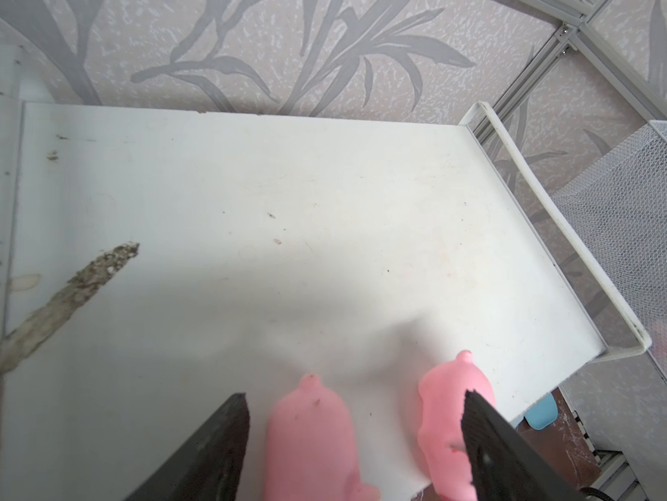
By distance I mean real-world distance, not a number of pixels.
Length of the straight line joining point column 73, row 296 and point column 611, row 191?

Approximately 73.0 centimetres.

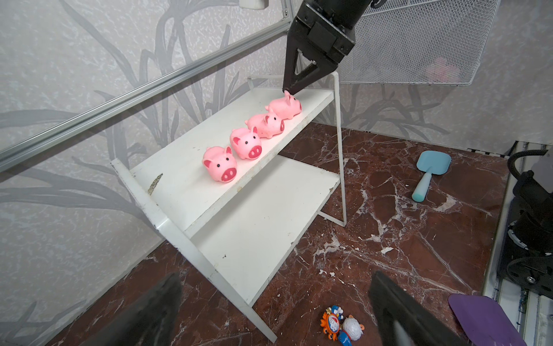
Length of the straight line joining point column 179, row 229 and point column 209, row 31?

Approximately 64.9 centimetres.

